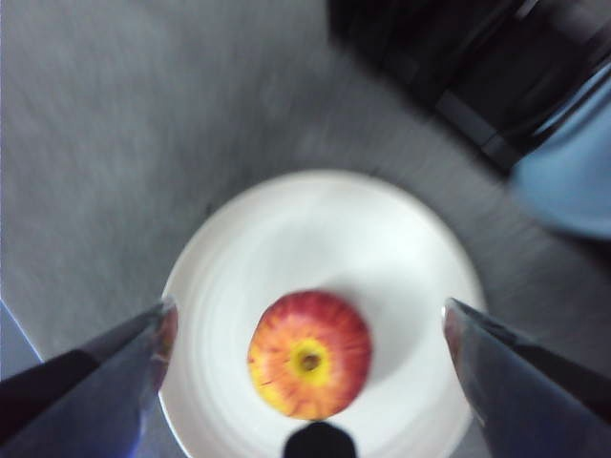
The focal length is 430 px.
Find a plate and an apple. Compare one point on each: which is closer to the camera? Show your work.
Plate: at (347, 234), depth ≈ 29.1 cm
Apple: at (310, 343), depth ≈ 21.4 cm
Comparison: 21.4 < 29.1
Answer: apple
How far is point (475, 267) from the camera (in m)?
0.288
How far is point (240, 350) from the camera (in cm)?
27.4
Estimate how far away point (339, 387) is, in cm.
21.5
